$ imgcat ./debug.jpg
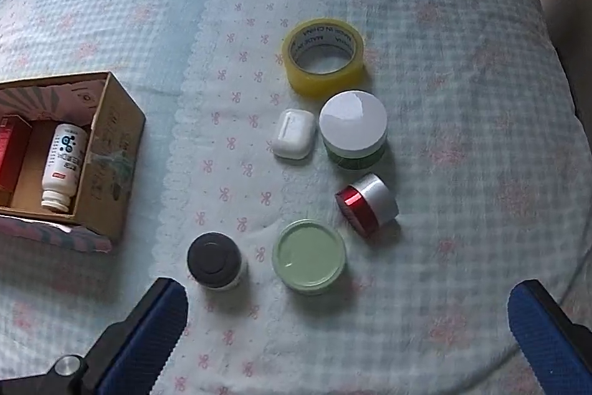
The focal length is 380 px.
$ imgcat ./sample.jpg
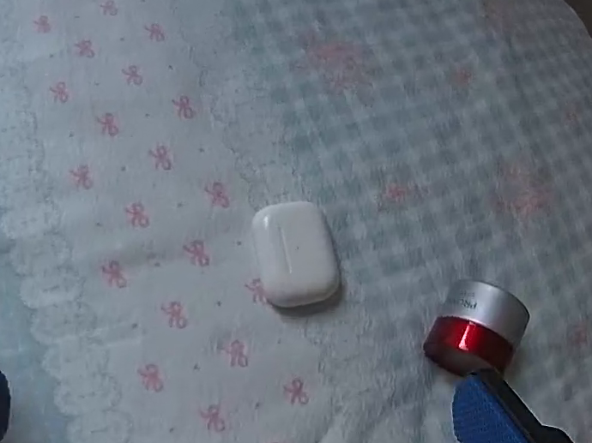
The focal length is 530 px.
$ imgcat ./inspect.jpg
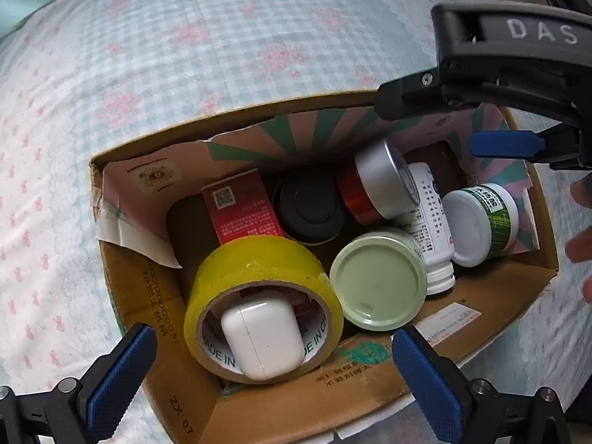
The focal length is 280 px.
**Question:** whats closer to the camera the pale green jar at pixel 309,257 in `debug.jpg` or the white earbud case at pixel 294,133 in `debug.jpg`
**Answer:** The pale green jar.

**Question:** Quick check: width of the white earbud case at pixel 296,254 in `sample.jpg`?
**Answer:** 0.045 m.

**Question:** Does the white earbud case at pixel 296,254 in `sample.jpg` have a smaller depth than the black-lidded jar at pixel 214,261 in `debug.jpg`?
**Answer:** Yep.

